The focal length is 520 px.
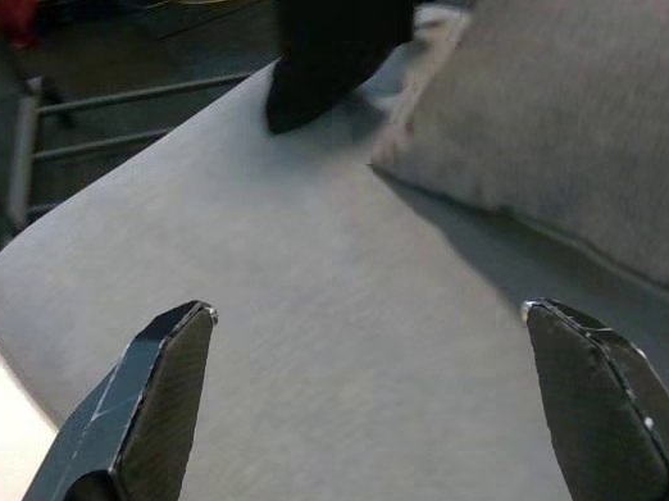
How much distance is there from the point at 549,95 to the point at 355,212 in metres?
0.159

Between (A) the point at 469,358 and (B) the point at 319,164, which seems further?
(B) the point at 319,164

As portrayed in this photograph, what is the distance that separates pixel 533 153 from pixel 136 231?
0.291 metres

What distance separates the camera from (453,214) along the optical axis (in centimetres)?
39.4

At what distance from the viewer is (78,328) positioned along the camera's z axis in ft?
1.155

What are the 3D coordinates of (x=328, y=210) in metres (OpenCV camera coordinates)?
(-0.005, -0.031, 0.408)

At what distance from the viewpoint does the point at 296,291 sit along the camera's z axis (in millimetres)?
359

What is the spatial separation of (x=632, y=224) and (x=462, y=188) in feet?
0.368

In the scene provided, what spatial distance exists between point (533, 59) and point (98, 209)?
33.4 cm

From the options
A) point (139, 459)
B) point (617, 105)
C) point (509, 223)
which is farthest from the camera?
point (509, 223)

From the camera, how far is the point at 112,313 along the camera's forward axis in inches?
14.04

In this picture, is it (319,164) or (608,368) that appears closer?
(608,368)

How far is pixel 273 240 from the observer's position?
39.1 cm

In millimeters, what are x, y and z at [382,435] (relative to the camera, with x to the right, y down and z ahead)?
(27, 104, 291)

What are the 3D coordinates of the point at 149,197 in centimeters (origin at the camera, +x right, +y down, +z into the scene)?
(-15.0, -4.3, 42.5)

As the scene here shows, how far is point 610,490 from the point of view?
0.253 ft

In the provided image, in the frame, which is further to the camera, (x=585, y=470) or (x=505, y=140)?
(x=505, y=140)

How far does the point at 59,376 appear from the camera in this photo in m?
0.335

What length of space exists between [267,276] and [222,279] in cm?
3.2

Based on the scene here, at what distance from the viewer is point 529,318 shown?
113 millimetres

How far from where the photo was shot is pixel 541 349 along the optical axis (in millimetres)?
106

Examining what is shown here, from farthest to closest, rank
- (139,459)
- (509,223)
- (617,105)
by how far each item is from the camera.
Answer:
(509,223)
(617,105)
(139,459)

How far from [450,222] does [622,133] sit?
134 mm
